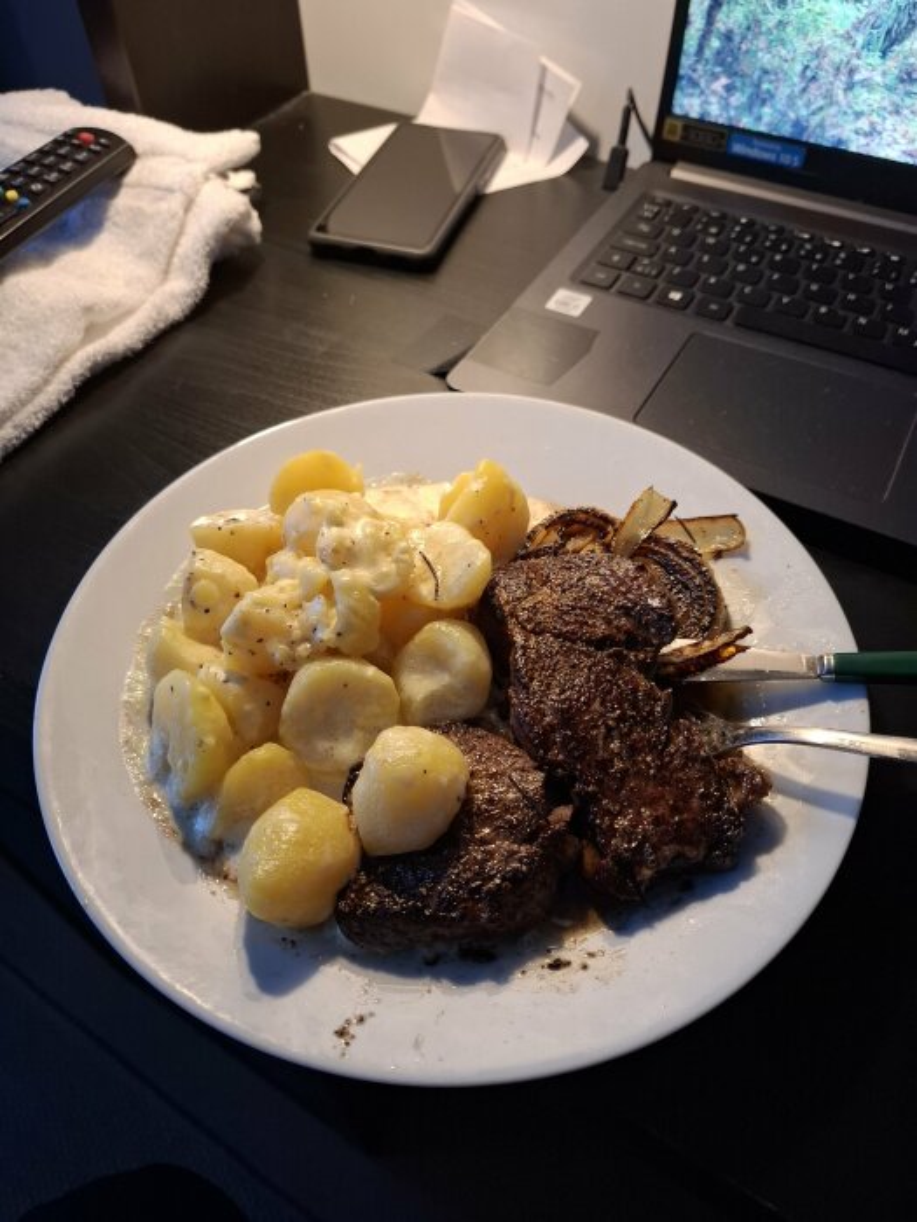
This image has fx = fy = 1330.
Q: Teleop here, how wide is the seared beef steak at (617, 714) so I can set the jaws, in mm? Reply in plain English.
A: Probably around 75 millimeters.
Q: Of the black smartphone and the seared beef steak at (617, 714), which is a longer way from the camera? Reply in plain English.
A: The black smartphone is farther.
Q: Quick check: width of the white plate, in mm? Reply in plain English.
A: Looks like 242 millimeters.
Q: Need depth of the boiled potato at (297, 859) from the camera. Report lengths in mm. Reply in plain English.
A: 382 millimeters or so.
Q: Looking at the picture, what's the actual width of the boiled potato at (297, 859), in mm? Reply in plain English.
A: Close to 39 millimeters.
